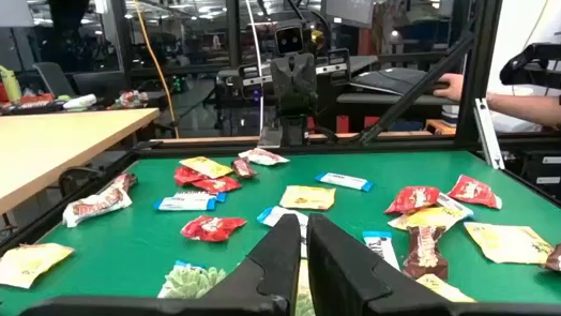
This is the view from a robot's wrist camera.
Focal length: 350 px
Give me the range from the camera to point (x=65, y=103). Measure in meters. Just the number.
1.942

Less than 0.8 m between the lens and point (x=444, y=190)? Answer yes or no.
yes

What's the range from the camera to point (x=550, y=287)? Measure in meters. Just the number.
0.342

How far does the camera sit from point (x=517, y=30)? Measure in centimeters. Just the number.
300.7

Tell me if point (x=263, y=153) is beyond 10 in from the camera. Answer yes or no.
yes

